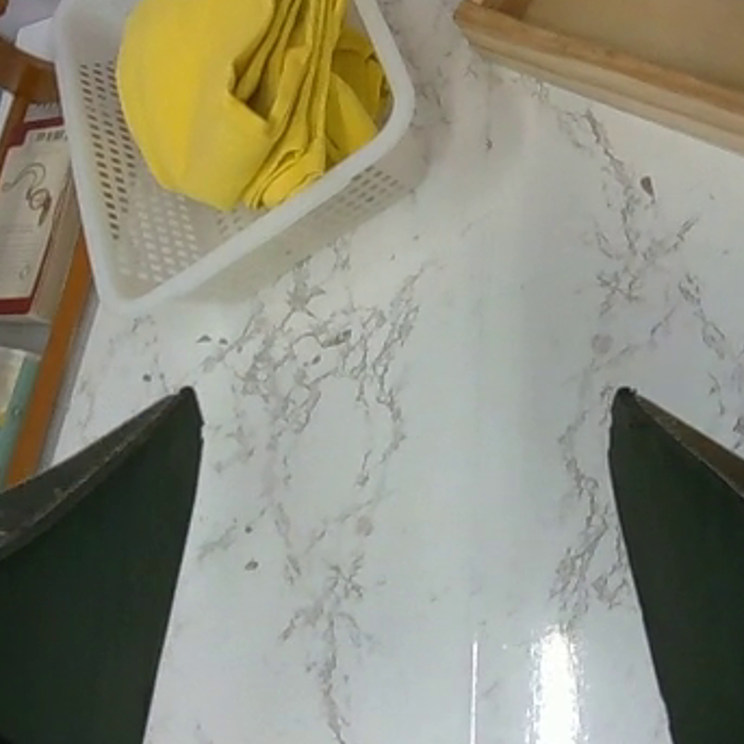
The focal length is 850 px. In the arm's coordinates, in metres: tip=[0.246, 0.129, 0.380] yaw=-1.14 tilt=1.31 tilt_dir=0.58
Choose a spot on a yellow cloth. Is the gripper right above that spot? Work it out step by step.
Yellow cloth: pixel (250, 90)
Going straight down, the gripper lands at: (741, 574)
Gap right in the image: about -0.220 m
Gap up in the image: about 0.281 m
Image right, in the arm's axes = (cos(yaw), sin(yaw)) = (cos(-1.14), sin(-1.14)) = (0.418, -0.909)
Image up, in the arm's axes = (-sin(yaw), cos(yaw)) = (0.909, 0.418)
Move = gap right * image right + gap up * image up = -0.220 * (0.418, -0.909) + 0.281 * (0.909, 0.418) = (0.163, 0.317) m
Target = tip + move = (0.246, 0.129) + (0.163, 0.317) = (0.409, 0.446) m
Distance to move = sqrt(0.163^2 + 0.317^2) = 0.356 m
Lined up (within 0.02 m)? 0.356 >= 0.02, so no
